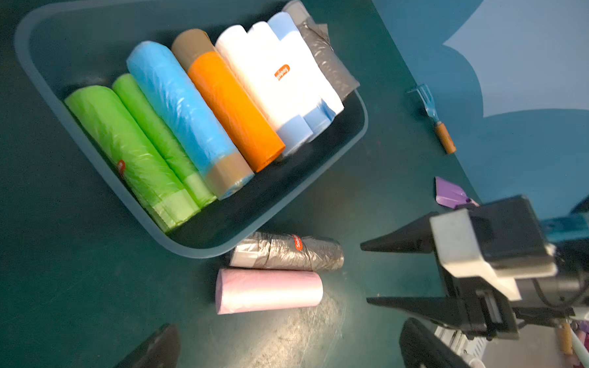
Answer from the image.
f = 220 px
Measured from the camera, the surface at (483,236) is 12 cm away.
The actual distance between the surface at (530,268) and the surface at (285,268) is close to 21 cm.
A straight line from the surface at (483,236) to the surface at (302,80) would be 25 cm long.
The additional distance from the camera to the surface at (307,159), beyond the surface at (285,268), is 10 cm.
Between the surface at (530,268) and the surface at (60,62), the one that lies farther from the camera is the surface at (60,62).
